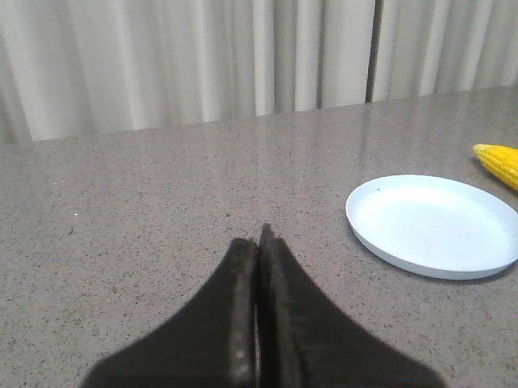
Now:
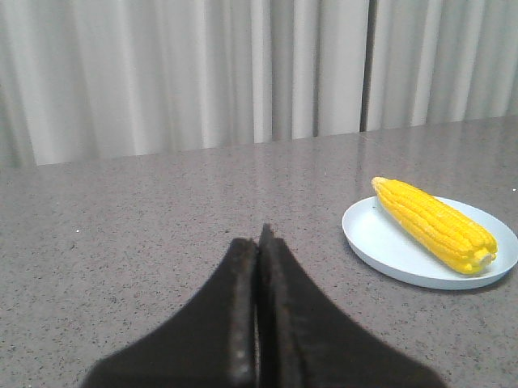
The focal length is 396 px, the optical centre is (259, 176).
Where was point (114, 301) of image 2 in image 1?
[114, 291]
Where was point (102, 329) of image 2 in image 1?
[102, 321]
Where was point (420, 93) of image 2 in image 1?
[428, 61]
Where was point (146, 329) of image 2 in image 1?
[146, 321]
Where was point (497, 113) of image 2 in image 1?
[507, 82]
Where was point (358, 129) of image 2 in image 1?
[364, 100]
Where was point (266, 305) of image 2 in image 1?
on the gripper
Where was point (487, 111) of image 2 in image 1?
[497, 80]
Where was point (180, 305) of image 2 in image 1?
[181, 296]
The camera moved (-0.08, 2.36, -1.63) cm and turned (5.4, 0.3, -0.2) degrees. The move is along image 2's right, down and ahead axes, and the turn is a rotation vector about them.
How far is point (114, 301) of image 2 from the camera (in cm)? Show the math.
In image 1: (114, 291)
Lens distortion: small
With the camera's turn undone = (114, 291) rotated by (-5.4, -0.3, 0.2) degrees = (106, 332)
Disparity in y = 332 - 301 = 31 px
Pixels from centre = 332 - 176 = 156 px
Depth = (focal length * move down - pixels from centre * move ahead) / disparity = (396 * 2.36 - 156 * (-1.63)) / 31 = (934.56 - (-254.28)) / 31 = 1188.84 / 31 = 38.3 cm
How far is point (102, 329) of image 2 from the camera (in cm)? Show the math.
In image 1: (102, 321)
Lens distortion: small
With the camera's turn undone = (102, 321) rotated by (-5.4, -0.3, 0.2) degrees = (93, 365)
Disparity in y = 365 - 329 = 36 px
Pixels from centre = 365 - 176 = 189 px
Depth = (focal length * move down - pixels from centre * move ahead) / disparity = (396 * 2.36 - 189 * (-1.63)) / 36 = (934.56 - (-308.07)) / 36 = 1242.63 / 36 = 34.5 cm
